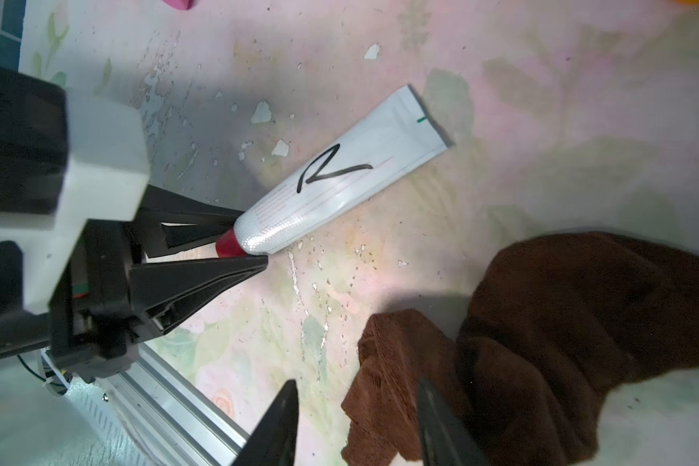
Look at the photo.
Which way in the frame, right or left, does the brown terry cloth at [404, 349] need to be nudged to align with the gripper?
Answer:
left
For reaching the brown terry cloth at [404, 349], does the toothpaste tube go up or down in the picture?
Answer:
down
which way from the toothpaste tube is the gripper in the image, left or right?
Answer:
left
